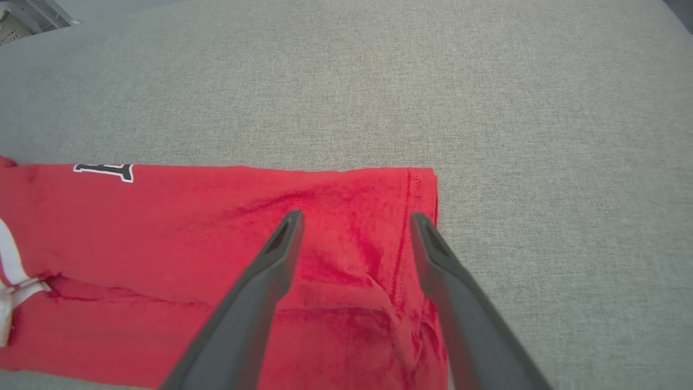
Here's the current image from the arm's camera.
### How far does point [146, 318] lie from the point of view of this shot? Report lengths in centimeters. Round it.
It's 16 centimeters away.

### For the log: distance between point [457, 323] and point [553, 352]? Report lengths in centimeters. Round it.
12 centimeters

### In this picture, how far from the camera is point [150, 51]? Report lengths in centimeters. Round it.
Depth: 27 centimeters.

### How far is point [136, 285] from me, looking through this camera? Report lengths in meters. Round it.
Somewhere near 0.17 meters.

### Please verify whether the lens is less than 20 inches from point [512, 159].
Yes.

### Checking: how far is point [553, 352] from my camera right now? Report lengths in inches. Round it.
Close to 5 inches.

